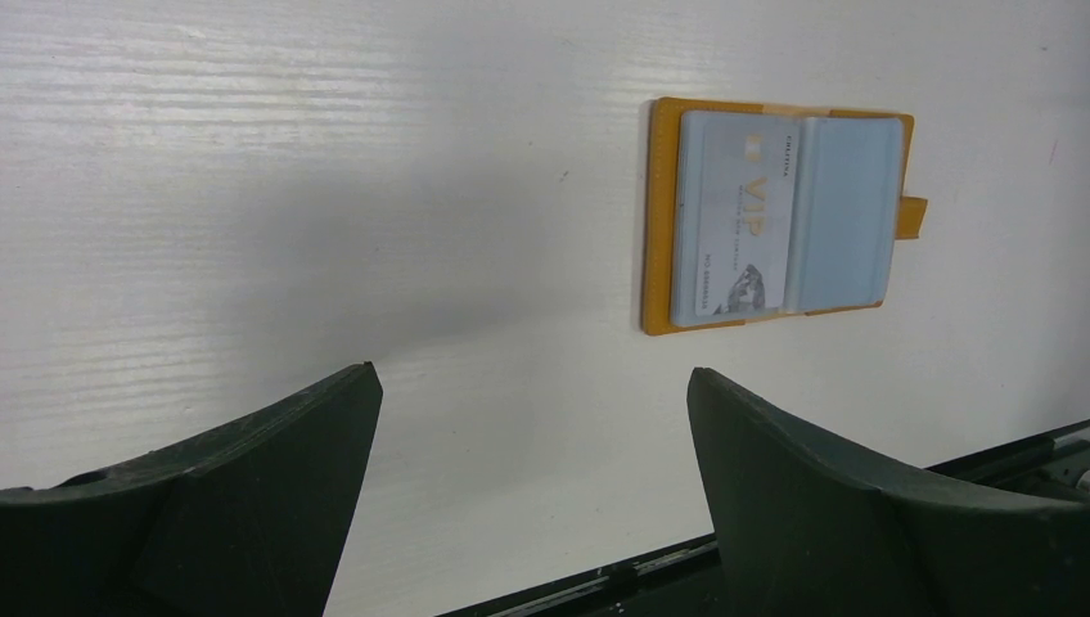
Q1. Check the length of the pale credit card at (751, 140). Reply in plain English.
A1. Measured along its longest side, the pale credit card at (751, 140) is about 89 millimeters.

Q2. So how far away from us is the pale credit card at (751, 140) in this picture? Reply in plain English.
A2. The z-distance from the camera to the pale credit card at (751, 140) is 245 millimeters.

